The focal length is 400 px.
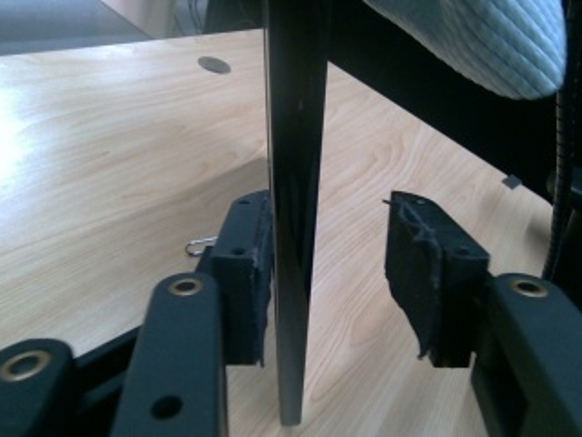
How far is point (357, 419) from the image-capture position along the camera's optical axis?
275 mm

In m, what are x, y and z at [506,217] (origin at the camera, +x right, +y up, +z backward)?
(0.298, 0.001, -0.543)

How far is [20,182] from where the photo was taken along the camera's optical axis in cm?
31.8

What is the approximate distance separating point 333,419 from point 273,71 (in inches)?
10.22

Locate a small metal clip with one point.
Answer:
[199,246]

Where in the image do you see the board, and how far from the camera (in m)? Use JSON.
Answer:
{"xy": [297, 137], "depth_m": 0.078}

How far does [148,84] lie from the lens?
1.578 ft

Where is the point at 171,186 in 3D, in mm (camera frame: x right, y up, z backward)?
(-112, 30, -372)

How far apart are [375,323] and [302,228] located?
26.8 cm

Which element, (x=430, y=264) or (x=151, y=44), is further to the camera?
(x=151, y=44)

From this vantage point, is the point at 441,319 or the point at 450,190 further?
the point at 450,190

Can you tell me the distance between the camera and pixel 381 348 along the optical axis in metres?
0.323

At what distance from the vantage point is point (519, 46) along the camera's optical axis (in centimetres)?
9.3

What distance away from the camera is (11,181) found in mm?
315

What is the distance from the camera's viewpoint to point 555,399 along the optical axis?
51mm

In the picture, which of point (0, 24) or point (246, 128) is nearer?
point (246, 128)

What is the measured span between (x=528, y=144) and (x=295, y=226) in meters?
0.851

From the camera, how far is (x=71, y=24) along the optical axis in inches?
69.39

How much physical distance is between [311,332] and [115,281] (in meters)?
0.153
